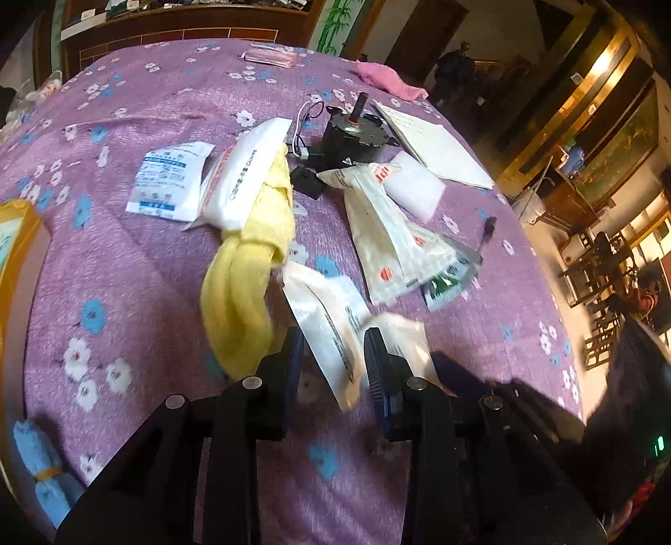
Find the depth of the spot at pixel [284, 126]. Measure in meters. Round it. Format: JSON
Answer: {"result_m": 0.12}
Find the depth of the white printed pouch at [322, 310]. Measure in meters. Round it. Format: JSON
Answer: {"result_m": 0.15}
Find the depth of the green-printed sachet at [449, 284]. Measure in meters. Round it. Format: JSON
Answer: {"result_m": 0.19}
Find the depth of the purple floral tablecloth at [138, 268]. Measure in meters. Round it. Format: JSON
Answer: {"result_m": 0.13}
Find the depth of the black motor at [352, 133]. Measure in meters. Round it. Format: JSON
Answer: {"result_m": 0.19}
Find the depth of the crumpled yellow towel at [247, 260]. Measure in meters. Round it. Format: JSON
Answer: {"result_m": 0.13}
